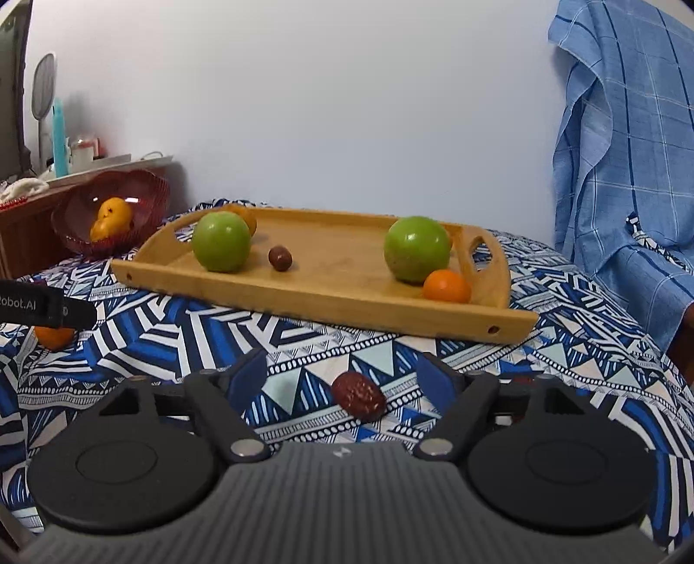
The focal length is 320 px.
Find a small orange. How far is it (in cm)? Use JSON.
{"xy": [442, 284], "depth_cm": 22.1}
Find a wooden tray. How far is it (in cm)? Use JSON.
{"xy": [338, 280], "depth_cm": 28.4}
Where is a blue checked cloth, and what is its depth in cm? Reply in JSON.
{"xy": [608, 155], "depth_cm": 43.3}
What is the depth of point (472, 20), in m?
0.492
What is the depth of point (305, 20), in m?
0.560
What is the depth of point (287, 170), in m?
0.713
